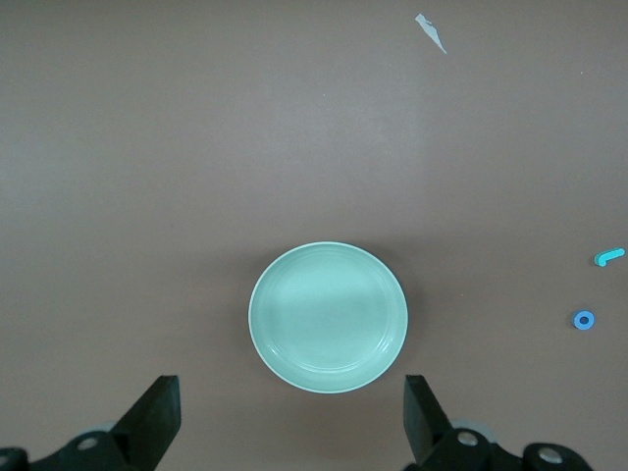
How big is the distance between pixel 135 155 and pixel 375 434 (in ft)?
1.596

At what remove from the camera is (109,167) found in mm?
481

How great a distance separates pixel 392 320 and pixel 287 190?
0.211m

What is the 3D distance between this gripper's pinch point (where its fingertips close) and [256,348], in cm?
33.0

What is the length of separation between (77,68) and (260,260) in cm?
32.8

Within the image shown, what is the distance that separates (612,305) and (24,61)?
2.624 feet

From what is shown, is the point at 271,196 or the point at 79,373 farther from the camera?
the point at 79,373

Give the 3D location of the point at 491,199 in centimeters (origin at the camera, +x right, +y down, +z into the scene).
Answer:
(21.5, -5.0, 46.8)

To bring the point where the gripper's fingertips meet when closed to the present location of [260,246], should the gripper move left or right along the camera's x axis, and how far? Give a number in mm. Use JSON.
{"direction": "left", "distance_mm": 62}

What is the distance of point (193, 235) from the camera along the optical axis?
1.607ft

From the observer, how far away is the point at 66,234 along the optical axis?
19.54 inches

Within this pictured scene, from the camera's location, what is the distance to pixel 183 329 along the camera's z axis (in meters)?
0.509

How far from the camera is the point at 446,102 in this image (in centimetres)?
45.4

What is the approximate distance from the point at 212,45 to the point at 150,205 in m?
0.212

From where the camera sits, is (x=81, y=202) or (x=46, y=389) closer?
(x=81, y=202)

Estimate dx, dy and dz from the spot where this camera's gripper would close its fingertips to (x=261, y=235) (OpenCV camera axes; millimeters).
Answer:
(-61, -67, 322)

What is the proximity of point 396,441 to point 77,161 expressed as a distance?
22.16 inches

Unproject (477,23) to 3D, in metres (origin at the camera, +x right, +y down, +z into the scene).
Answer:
(0.187, -0.253, 0.441)

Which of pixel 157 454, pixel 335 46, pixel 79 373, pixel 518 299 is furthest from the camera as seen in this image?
pixel 79 373

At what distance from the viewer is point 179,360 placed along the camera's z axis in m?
0.515

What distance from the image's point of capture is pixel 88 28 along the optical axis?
45.8 centimetres

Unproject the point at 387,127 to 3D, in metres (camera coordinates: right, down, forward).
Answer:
(0.085, -0.137, 0.461)

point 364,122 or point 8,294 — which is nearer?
point 364,122

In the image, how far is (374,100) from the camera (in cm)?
45.7

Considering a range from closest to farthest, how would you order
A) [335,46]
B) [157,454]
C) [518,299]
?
[157,454]
[335,46]
[518,299]

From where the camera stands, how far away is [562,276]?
1.569 ft

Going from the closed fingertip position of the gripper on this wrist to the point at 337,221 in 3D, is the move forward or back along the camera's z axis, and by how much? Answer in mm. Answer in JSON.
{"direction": "forward", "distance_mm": 316}
